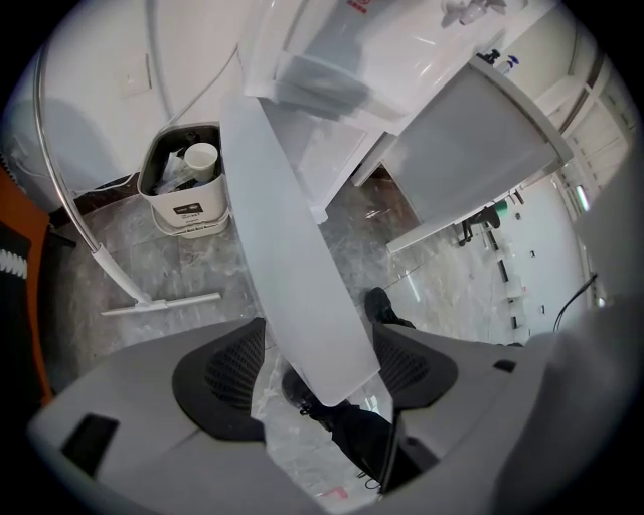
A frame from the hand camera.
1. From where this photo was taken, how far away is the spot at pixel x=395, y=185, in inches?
39.7 inches
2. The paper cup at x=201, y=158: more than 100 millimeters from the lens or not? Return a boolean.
true
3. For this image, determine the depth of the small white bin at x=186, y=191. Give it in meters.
0.214 meters
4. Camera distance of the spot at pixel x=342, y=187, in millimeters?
726 millimeters
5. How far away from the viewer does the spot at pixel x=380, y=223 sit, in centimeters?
75.1 centimeters
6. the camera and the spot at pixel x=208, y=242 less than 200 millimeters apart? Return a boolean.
false
